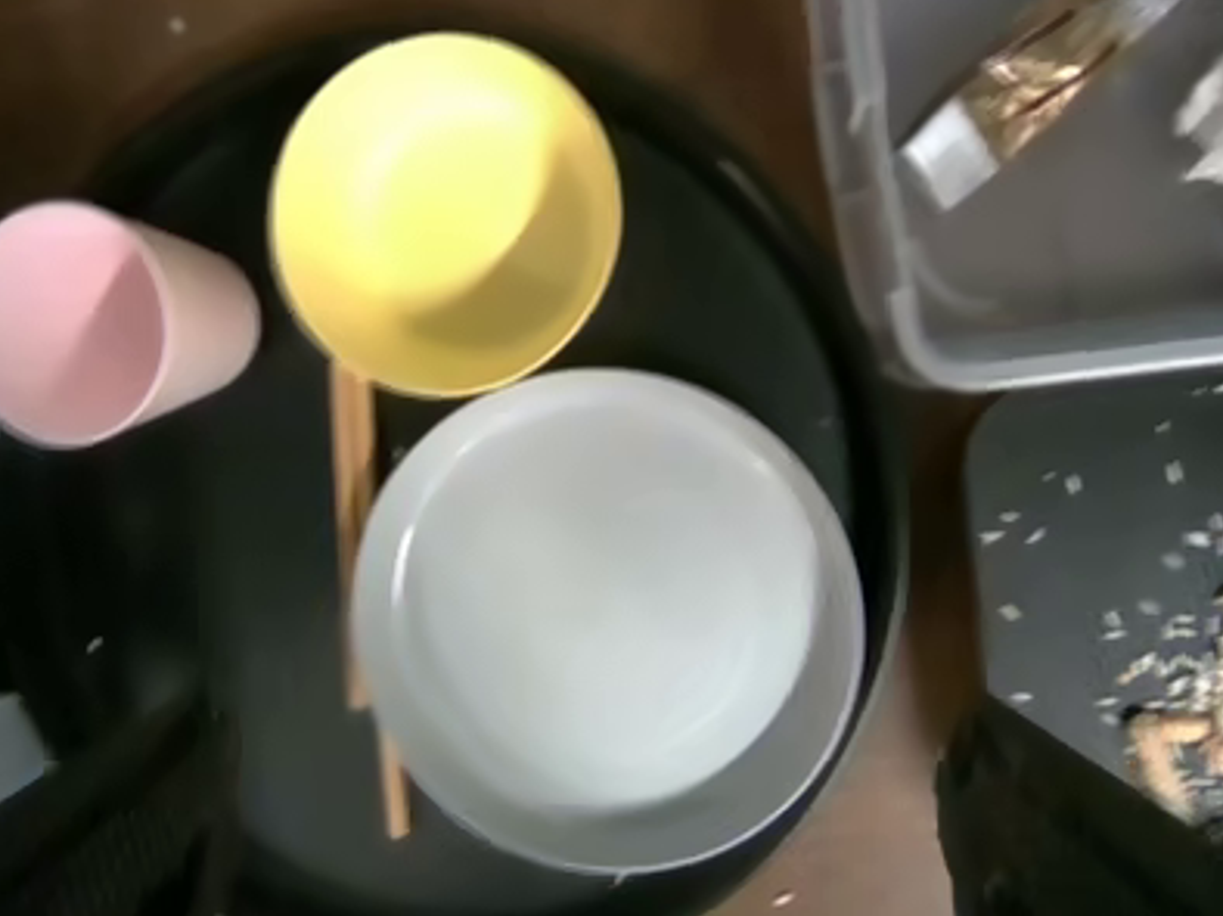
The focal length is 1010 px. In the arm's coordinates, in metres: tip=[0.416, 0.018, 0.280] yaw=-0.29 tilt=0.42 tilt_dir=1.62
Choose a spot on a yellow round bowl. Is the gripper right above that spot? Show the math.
Yellow round bowl: at (448, 209)
Where the gripper would land: (693, 444)
Gap right in the picture: about -0.092 m
Gap up in the picture: about 0.086 m
Picture right, in the arm's axes = (cos(yaw), sin(yaw)) = (cos(-0.29), sin(-0.29)) = (0.958, -0.286)
Picture up, in the arm's axes = (-sin(yaw), cos(yaw)) = (0.286, 0.958)
Move = gap right * picture right + gap up * picture up = -0.092 * (0.958, -0.286) + 0.086 * (0.286, 0.958) = (-0.064, 0.109) m
New position = tip + move = (0.416, 0.018) + (-0.064, 0.109) = (0.352, 0.127) m
Length of the move = sqrt((-0.064)^2 + 0.109^2) = 0.126 m
Lined up (within 0.02 m)? 0.126 >= 0.02, so no
